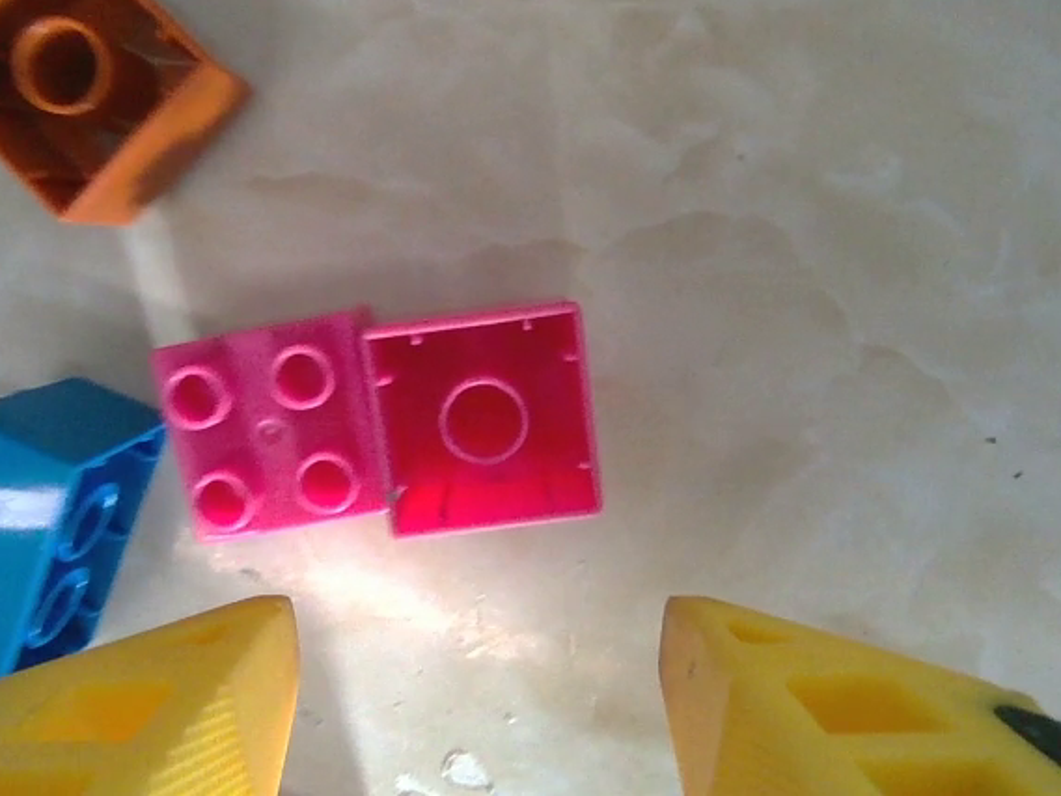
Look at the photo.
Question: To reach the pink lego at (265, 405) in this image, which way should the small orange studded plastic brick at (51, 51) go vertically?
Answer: down

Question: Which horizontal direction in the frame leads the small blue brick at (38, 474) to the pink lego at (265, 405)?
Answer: right

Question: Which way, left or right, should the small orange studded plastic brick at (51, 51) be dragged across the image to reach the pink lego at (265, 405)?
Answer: right

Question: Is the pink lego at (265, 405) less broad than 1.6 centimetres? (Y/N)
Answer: N

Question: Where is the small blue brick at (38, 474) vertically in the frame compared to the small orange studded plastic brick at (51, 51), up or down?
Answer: down

